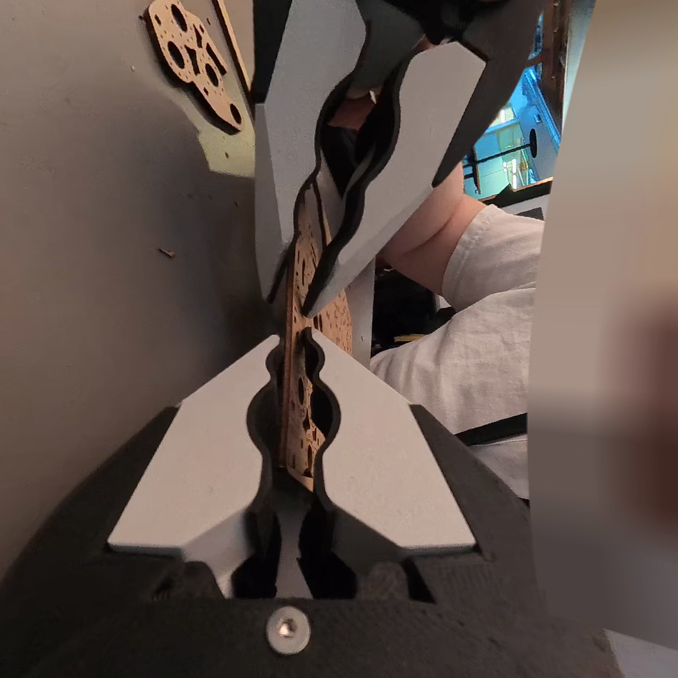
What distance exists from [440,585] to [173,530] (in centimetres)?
4.5

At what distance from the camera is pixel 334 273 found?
142mm

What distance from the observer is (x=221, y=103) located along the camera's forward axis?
0.635ft

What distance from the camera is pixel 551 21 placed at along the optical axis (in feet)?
17.933

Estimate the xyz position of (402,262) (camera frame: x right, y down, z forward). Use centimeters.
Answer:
(6.9, -8.4, 45.4)

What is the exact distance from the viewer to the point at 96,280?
10.9 centimetres

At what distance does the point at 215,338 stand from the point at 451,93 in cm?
12.4

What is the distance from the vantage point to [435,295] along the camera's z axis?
2.933ft

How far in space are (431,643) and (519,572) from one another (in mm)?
22

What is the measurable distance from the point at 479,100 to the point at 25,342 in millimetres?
159

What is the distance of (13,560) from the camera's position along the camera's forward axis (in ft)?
0.242

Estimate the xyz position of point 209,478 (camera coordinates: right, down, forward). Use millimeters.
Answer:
(-27, 29, 72)

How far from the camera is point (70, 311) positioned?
9.9 cm

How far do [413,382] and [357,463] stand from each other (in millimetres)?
288

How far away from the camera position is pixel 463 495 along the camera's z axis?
7.3 centimetres

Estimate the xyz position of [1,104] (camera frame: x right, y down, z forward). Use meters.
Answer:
(-0.088, -0.060, 0.093)

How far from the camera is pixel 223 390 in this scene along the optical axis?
0.098 m

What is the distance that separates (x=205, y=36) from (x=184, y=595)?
0.236 metres
